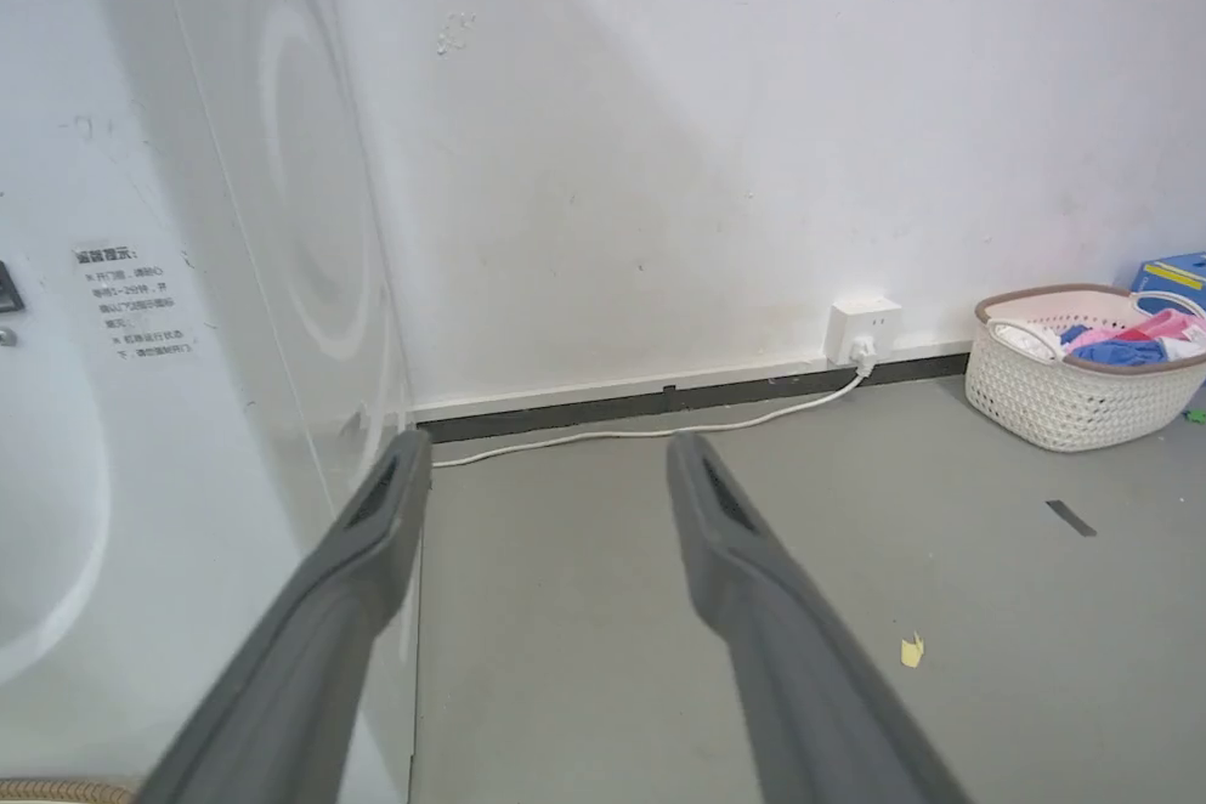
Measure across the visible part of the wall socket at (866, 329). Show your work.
Real size ≈ 10.9 cm
Endpoints: (826, 333), (901, 327)
Apparent size = √((901 - 826)² + (333 - 327)²) = 75 px
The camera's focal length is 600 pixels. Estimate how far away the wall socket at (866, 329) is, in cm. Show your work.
Depth = focal length · real size / apparent size = 600 · 10.9 / 75 = 87.2 cm
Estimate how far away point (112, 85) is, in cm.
19.3
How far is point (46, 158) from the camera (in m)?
0.201
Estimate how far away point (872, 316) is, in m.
0.870
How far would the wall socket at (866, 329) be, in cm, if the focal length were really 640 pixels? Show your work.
Depth = focal length · real size / apparent size = 640 · 10.9 / 75 = 93.0 cm
